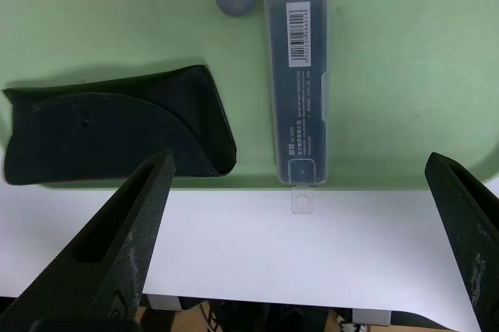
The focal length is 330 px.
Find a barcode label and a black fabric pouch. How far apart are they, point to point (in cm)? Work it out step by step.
Barcode label: pixel (298, 8), depth: about 18.0 cm
Black fabric pouch: pixel (91, 126), depth: about 21.8 cm
Gap across the image: about 14.5 cm
Depth gap = 21.8 - 18.0 = 3.8 cm
Distance = sqrt(gap across the image^2 + depth gap^2) = sqrt(14.5^2 + 3.8^2) = 15.0 cm
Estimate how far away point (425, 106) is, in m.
0.21
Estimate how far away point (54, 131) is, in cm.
22.7
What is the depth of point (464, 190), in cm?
10.2
